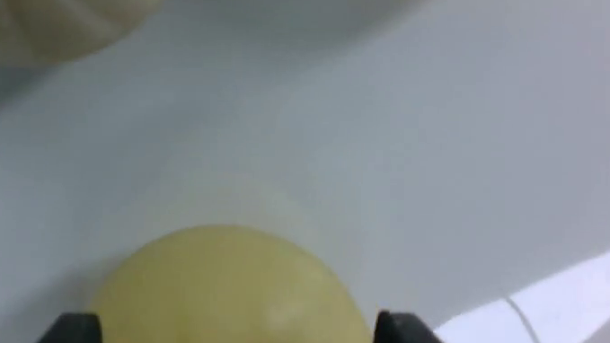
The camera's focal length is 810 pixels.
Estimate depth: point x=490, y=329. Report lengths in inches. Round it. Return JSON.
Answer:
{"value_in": 7}
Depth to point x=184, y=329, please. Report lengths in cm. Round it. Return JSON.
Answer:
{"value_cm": 14}
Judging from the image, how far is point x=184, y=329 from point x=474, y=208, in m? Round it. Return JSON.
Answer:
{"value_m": 0.07}
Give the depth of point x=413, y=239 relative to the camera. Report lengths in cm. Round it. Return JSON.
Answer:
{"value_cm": 18}
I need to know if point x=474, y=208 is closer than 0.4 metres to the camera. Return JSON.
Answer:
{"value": true}
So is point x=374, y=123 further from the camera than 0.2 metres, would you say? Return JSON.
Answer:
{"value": false}
